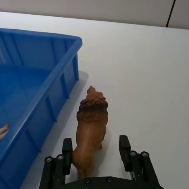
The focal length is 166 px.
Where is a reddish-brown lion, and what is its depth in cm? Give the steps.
Position in the image: (91, 121)
Opposite edges: (76, 132), (105, 134)
Size in the image = sqrt((105 - 76)**2 + (134 - 132)**2) = 29 px
Real size ~ 3.1 cm
Distance = focal length * real size / size in the image = 166 * 3.1 / 29 = 17.7 cm
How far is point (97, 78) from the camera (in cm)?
30.4
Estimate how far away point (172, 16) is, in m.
0.43
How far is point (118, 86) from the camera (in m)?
0.29
